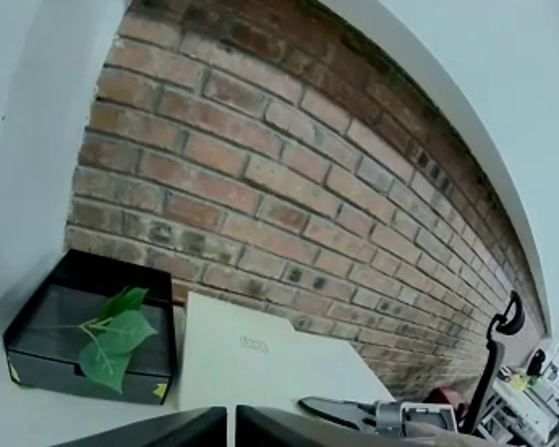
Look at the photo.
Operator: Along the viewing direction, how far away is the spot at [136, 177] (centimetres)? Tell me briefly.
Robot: 42.2cm, roughly.
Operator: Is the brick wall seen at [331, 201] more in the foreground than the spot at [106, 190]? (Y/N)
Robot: N.
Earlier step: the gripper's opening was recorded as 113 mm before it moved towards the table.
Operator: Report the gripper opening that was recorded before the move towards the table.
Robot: 113 mm
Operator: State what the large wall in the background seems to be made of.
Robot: The wall seems to be made of bricks with mortar between them.
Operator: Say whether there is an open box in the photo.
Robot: Yes, there is.
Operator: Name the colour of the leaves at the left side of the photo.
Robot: Green
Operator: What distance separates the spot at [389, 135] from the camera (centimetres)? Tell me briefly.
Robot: Maybe 63.3cm.
